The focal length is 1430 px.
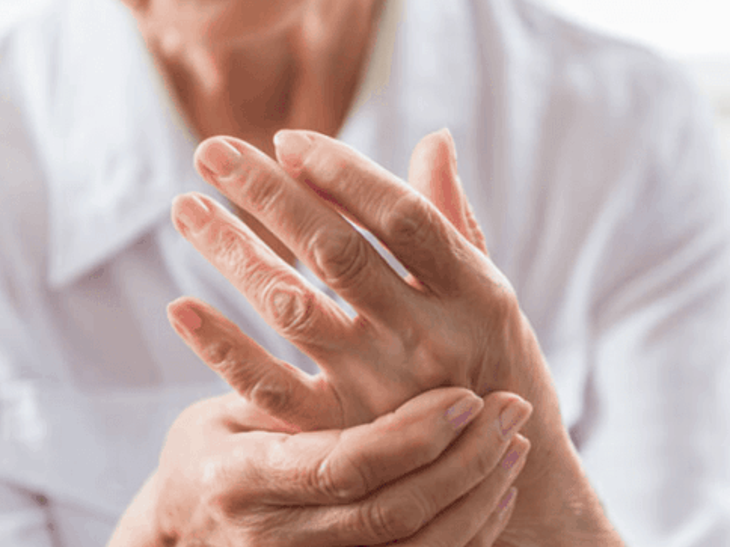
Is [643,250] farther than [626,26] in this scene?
No

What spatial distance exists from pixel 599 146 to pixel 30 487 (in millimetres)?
356

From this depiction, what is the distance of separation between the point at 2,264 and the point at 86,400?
0.08m

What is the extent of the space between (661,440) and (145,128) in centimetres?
33

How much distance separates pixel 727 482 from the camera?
0.74 metres

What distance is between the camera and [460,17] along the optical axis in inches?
32.6

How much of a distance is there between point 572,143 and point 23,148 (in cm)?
30

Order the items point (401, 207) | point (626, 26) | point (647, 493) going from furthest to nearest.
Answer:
point (626, 26) > point (647, 493) > point (401, 207)

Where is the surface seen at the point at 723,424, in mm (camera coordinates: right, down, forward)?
(190, 80, 746)

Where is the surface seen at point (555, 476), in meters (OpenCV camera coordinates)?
(0.08, 0.08, 0.59)

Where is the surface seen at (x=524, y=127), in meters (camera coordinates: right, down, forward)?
(0.09, -0.08, 0.80)

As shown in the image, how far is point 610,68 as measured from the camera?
0.82 meters

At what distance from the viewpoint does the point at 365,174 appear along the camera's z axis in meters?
0.50

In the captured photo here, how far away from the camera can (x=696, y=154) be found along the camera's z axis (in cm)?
80

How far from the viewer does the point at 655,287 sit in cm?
77

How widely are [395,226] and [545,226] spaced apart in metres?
0.30

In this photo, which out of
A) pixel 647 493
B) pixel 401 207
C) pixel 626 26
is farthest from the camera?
pixel 626 26

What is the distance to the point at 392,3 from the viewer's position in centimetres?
82

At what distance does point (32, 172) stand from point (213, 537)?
0.31 metres

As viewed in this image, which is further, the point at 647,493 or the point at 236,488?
the point at 647,493

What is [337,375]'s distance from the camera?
1.75 ft

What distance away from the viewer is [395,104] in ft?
2.64

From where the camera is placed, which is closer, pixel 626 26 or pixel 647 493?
pixel 647 493
